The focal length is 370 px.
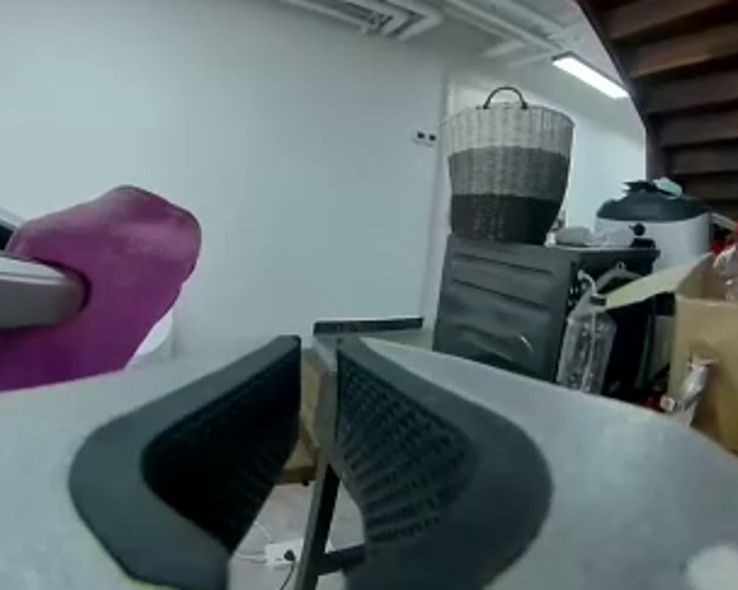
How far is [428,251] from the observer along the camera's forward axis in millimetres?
2862

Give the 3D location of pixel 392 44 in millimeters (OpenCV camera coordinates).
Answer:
(218, -1786, 2265)

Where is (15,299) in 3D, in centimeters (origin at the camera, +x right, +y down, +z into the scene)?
(-13.9, 1.4, 11.5)

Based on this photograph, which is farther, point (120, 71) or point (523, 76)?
point (523, 76)

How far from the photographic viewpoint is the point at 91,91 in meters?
1.50

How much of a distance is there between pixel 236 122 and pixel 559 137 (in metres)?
1.77

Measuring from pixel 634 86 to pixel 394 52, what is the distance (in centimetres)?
164.1

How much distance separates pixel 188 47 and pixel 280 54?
59.8 cm

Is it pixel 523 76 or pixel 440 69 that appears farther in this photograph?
pixel 523 76

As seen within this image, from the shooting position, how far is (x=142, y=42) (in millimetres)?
1529

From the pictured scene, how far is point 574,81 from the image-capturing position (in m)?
3.22

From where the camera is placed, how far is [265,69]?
1.92m

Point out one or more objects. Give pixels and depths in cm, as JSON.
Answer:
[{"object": "cloth", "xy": [93, 282], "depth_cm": 14.1}]

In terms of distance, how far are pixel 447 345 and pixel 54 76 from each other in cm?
243.2

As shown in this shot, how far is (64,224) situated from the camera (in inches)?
5.22

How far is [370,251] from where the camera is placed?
2614 mm

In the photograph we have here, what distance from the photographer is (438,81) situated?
2.52 metres

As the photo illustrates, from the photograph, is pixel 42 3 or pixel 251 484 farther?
pixel 42 3
